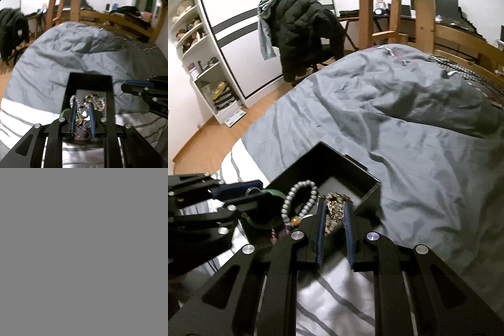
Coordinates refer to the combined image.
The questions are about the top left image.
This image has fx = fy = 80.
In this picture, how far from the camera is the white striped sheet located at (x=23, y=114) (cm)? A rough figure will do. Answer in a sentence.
The camera depth at the white striped sheet located at (x=23, y=114) is 17 centimetres.

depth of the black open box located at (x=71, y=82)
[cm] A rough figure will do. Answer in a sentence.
The range from the camera to the black open box located at (x=71, y=82) is 22 centimetres.

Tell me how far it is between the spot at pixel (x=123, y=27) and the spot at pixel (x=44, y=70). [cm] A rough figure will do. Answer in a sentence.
The spot at pixel (x=44, y=70) lies at a distance from the spot at pixel (x=123, y=27) of about 104 centimetres.

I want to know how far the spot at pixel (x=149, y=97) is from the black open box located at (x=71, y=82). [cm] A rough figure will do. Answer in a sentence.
The distance from the spot at pixel (x=149, y=97) to the black open box located at (x=71, y=82) is 19 centimetres.

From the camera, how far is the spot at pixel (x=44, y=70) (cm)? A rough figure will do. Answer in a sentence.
From the lens, the spot at pixel (x=44, y=70) is about 26 centimetres away.

